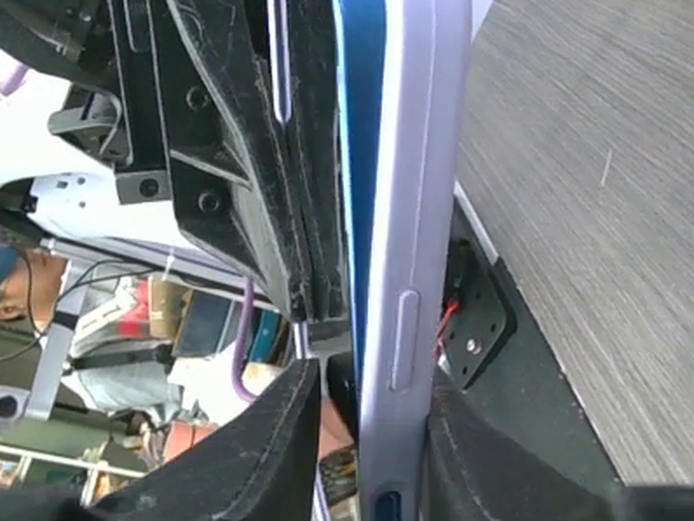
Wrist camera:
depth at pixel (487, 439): 95 mm
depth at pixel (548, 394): 397 mm
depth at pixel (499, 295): 477 mm
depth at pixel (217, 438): 97 mm
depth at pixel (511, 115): 556 mm
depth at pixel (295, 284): 152 mm
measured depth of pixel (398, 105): 90 mm
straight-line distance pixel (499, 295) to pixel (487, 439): 391 mm
